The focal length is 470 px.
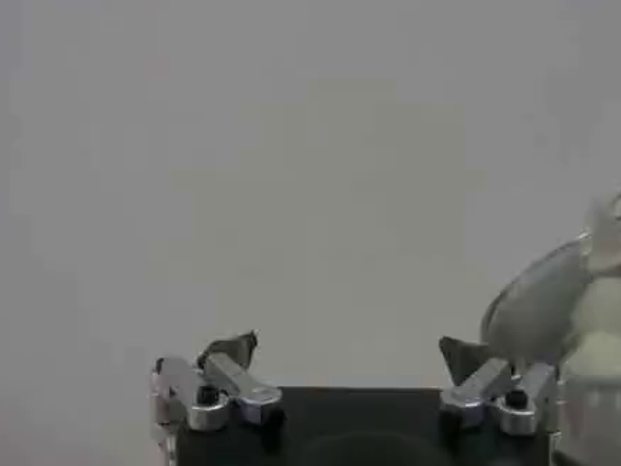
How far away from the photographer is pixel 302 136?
0.61m

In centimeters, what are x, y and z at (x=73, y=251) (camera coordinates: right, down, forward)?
(-32.0, 2.5, 64.4)

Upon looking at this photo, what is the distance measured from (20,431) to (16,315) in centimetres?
16.7

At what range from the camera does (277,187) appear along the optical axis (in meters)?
0.61

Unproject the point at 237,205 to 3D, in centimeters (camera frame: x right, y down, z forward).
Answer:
(-9.5, -3.6, 62.0)

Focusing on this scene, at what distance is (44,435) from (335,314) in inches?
17.66

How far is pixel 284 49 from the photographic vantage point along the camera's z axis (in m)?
0.60

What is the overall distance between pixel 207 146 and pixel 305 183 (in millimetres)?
137

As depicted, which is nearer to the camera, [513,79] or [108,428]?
[513,79]

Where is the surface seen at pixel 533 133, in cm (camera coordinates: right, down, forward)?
(28.5, -12.7, 58.7)

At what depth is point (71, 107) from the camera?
24.55 inches

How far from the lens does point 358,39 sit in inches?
23.48

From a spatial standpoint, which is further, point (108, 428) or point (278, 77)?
point (108, 428)

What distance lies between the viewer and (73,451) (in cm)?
67.4

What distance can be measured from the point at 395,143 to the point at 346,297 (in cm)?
21.0

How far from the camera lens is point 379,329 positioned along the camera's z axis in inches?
24.33

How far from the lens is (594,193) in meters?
0.58

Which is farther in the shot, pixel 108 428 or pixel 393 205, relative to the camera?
pixel 108 428

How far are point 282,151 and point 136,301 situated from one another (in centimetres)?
28.2

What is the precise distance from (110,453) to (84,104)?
481 mm

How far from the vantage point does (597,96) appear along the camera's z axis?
565 mm
